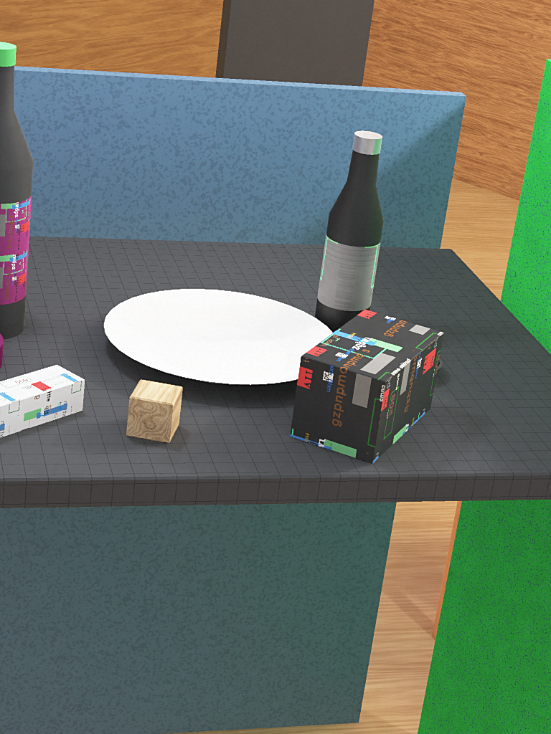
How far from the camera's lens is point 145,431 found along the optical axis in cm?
144.1

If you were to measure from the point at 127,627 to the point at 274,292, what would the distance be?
679 mm

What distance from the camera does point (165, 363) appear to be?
5.230 feet

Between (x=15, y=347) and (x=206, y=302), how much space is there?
239mm

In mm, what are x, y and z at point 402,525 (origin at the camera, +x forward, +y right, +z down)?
(3047, 250, 314)

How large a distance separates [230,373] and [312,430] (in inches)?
6.14

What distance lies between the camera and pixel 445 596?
2.30 metres

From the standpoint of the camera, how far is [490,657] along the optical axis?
84.25 inches

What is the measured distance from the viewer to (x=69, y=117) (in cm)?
192.3

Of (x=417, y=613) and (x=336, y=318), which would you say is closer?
(x=336, y=318)

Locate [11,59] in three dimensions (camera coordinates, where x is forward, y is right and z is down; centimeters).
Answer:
(151.6, -26.0, -30.2)

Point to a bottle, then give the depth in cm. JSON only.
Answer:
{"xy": [352, 239], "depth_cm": 166.1}

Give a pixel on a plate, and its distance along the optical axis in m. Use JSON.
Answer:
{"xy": [214, 335], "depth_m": 1.679}

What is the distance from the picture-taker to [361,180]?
164.9 centimetres

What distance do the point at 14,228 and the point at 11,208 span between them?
22 mm

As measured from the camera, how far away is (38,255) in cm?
184.9

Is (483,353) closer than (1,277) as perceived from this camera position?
No

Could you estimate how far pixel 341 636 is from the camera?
236.8cm
